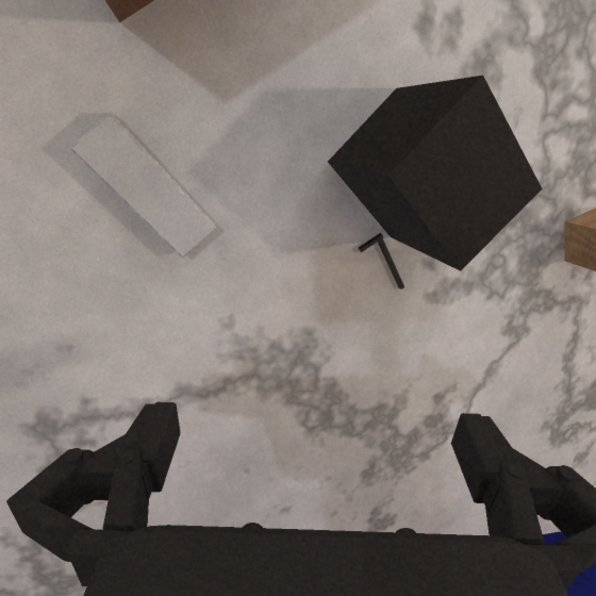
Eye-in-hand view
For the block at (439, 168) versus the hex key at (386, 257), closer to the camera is the block.
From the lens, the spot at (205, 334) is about 0.237 metres away.
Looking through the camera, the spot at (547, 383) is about 0.353 metres away.
